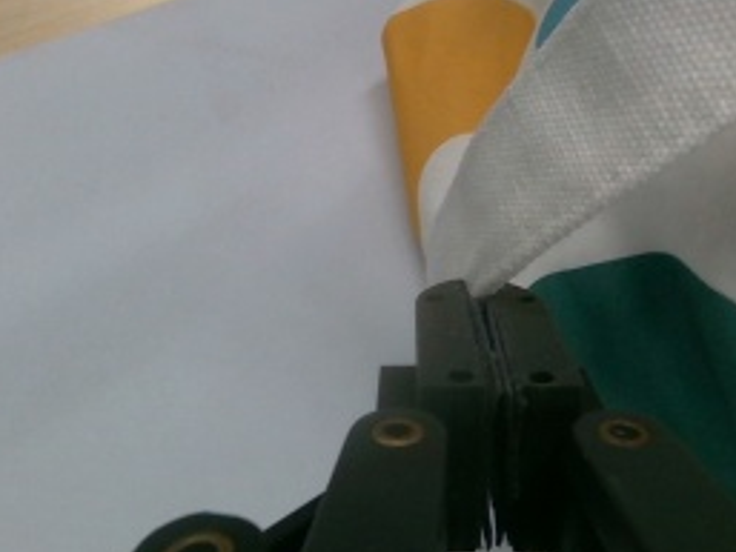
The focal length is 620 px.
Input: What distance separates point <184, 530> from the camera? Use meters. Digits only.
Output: 0.061
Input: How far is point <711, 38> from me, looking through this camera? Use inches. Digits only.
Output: 2.9
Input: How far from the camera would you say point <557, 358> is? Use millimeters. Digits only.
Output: 83
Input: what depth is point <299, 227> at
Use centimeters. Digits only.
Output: 24.6
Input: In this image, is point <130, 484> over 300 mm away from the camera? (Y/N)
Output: N
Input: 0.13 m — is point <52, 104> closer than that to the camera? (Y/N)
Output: N
